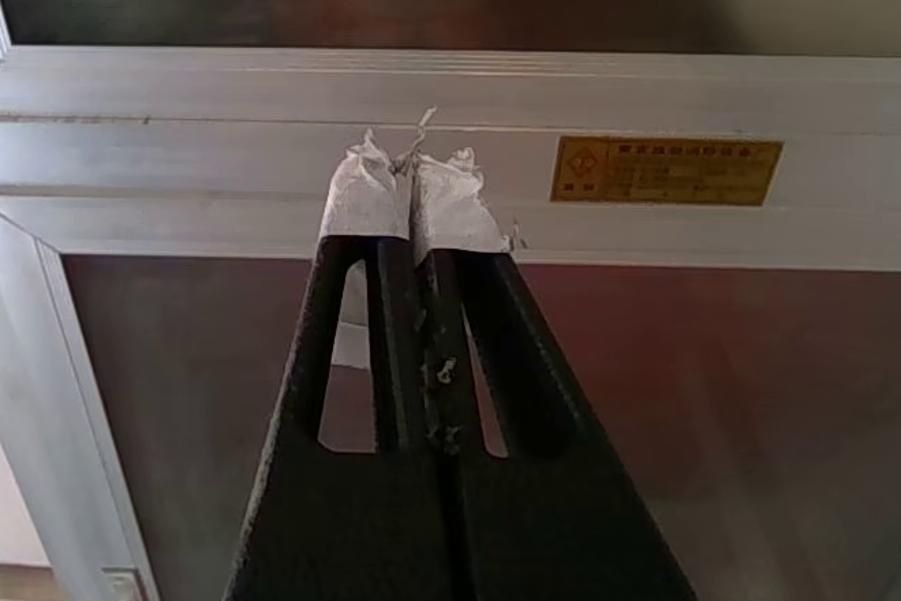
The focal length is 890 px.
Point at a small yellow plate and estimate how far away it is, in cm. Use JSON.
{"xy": [665, 172], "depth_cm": 37.3}
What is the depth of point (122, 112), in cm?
38.2
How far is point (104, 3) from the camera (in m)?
0.356
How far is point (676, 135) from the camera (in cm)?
36.4
